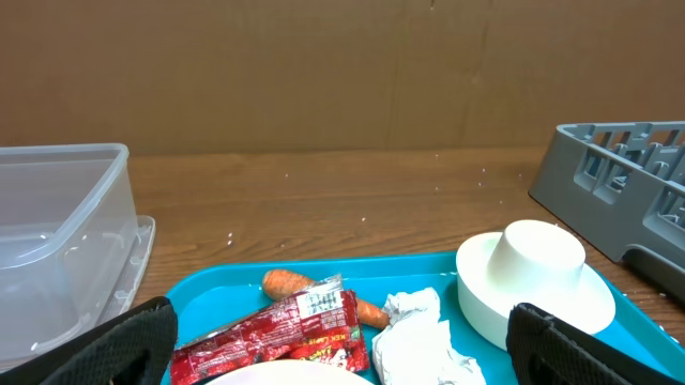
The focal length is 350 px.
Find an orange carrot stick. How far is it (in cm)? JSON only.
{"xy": [284, 282], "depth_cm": 30.3}
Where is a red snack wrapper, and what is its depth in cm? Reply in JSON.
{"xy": [307, 327], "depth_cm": 26.5}
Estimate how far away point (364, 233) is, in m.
0.42
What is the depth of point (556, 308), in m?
0.26
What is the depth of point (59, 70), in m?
0.51
